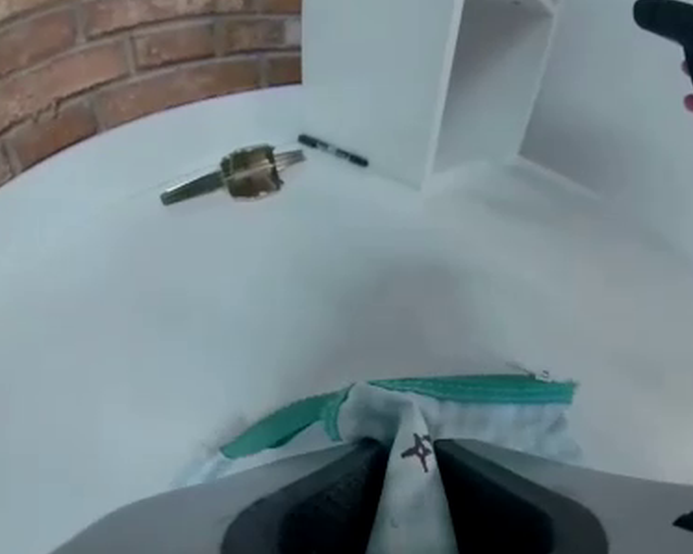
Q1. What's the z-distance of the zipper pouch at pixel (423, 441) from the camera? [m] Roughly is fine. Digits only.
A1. 0.09

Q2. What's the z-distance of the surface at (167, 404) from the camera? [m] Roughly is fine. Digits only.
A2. 0.13

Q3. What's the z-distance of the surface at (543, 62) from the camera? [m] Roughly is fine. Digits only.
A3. 0.32

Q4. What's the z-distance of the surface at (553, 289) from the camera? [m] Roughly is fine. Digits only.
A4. 0.18

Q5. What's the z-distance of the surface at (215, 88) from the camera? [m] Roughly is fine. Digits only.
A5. 0.37

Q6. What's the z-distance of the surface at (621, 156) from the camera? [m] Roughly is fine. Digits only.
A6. 0.40

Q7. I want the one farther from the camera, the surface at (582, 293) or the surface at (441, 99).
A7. surface at (441, 99)

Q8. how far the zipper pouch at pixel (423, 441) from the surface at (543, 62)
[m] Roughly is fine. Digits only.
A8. 0.54

